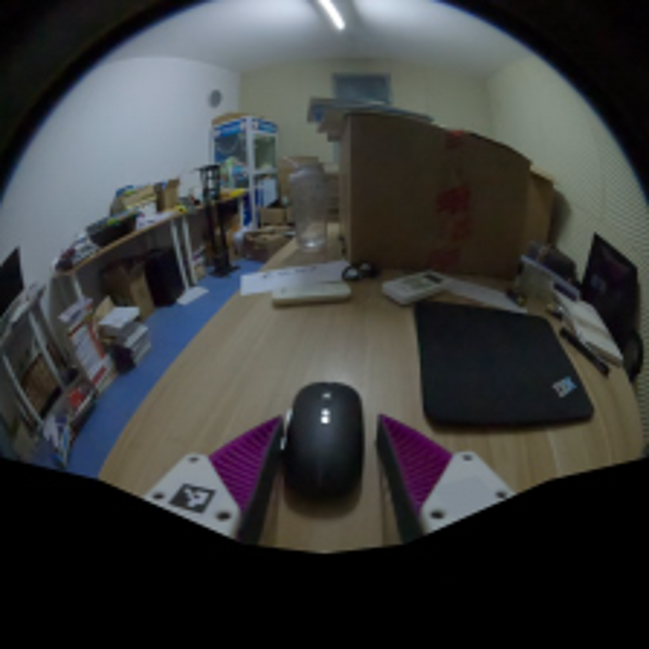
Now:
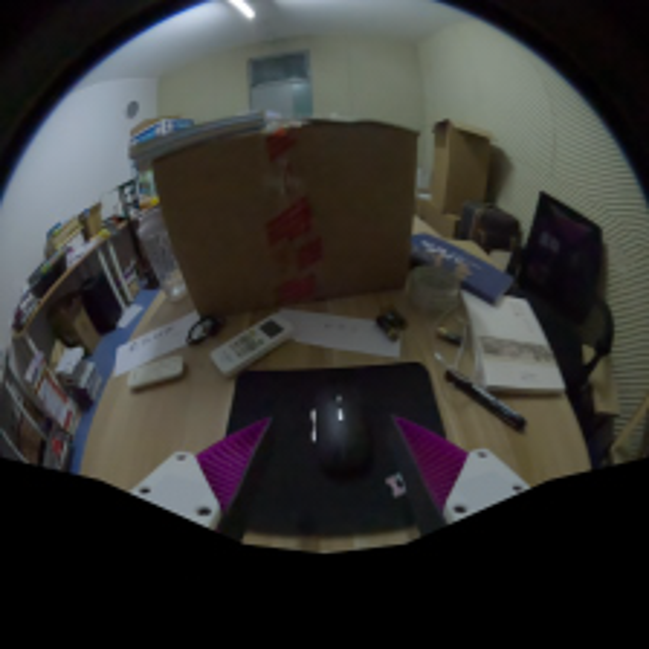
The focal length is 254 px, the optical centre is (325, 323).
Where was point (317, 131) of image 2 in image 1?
[477, 139]
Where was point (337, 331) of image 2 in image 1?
[481, 293]
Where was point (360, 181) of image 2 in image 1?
[500, 183]
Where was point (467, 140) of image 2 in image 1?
[536, 183]
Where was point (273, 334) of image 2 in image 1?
[437, 282]
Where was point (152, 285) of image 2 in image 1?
[220, 272]
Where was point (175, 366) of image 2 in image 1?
[342, 288]
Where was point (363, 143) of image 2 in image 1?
[503, 157]
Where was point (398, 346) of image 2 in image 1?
[525, 311]
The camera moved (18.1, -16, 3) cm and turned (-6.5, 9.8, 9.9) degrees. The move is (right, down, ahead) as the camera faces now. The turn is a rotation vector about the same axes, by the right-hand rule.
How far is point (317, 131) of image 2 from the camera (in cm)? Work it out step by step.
Match in image 1: (477, 139)
Lens distortion: too large to triangulate
Depth ~ 27.8 cm
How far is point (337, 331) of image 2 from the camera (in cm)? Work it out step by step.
Match in image 1: (481, 293)
Lens distortion: too large to triangulate
Depth ~ 41.0 cm
